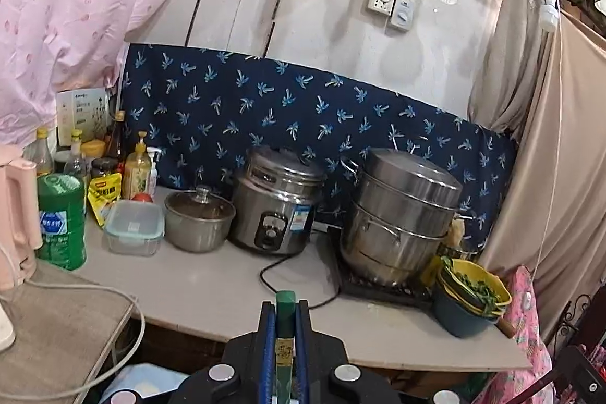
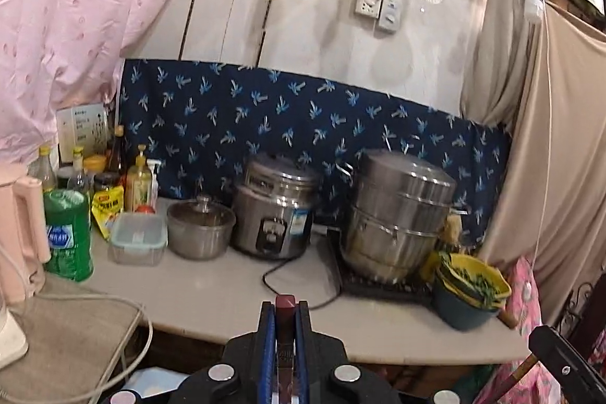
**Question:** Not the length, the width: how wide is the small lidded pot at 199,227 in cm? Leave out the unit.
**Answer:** 17.2

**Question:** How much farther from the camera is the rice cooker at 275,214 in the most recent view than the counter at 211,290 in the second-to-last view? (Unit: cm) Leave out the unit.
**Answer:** 14.4

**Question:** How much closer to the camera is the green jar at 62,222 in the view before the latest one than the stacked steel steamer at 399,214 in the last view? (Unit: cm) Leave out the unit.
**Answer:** 21.7

